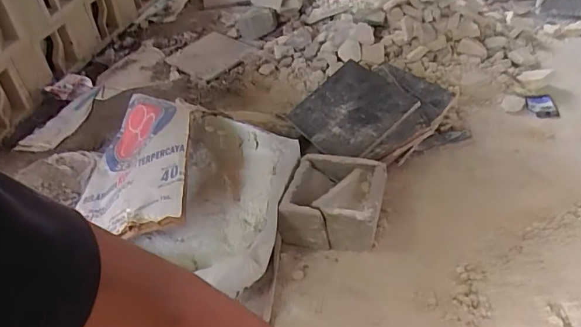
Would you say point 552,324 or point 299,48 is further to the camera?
point 299,48

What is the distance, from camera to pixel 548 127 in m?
1.24

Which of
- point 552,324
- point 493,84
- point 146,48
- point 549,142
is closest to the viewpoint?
point 552,324

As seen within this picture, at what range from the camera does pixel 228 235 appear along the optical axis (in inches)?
34.75

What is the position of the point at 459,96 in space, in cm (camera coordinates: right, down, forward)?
(49.7, -19.7, 134.1)

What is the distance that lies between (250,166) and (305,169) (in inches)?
4.78

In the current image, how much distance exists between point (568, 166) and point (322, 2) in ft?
3.98

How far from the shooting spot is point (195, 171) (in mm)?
1032

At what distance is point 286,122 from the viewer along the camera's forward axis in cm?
117.6

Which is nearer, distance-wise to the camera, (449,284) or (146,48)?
(449,284)

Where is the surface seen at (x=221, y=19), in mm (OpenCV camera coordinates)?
(-250, -518, 1626)

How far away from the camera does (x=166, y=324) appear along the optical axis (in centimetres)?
23.7

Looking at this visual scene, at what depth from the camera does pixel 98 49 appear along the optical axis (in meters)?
1.53

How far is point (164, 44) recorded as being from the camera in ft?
5.18

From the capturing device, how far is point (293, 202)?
3.156 ft

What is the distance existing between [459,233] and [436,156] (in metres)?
0.25

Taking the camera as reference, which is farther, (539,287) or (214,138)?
(214,138)

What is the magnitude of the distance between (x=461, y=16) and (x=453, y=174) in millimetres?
751

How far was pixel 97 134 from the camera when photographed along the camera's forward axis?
49.19 inches

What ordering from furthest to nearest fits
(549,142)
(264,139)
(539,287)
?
1. (549,142)
2. (264,139)
3. (539,287)

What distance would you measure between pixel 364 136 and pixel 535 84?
65.2 cm

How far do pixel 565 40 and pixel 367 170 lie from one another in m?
1.09

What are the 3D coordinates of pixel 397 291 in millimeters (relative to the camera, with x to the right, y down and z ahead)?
(202, 241, 868)
